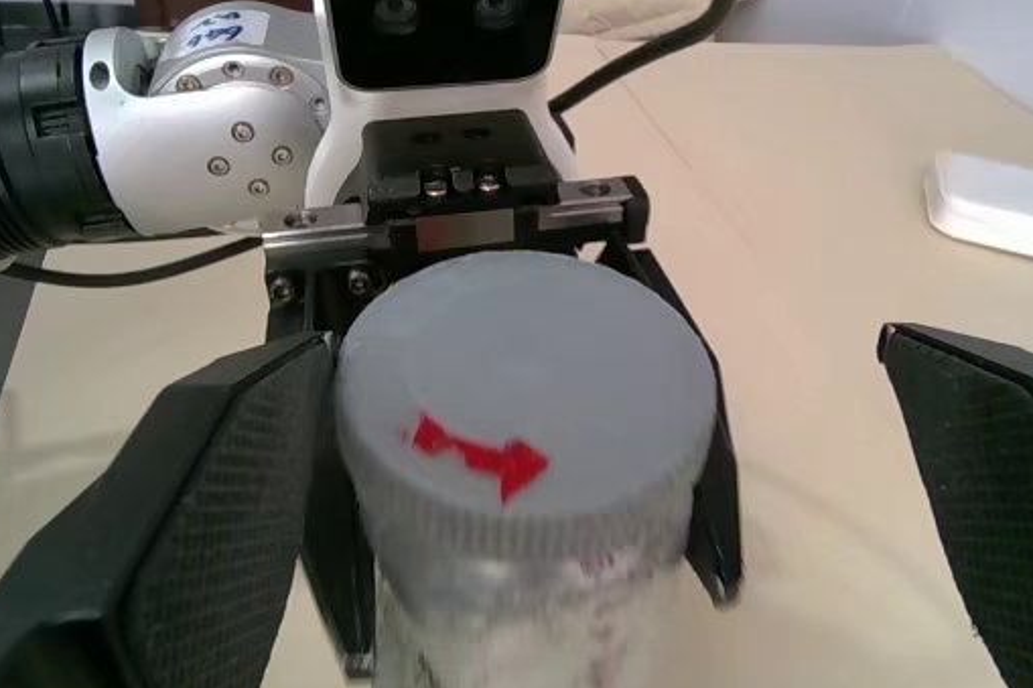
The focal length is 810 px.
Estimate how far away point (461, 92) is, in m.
0.16
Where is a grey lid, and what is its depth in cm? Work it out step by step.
Position in the image: (528, 396)
Edge pixels: (337, 404), (715, 404)
Apparent size = 715 - 337 = 378 px
Physical size: about 4.7 cm
Distance = focal length * physical size / apparent size = 810 * 4.7 / 378 = 10.1 cm
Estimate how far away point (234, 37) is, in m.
0.22
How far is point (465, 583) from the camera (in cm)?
9.2
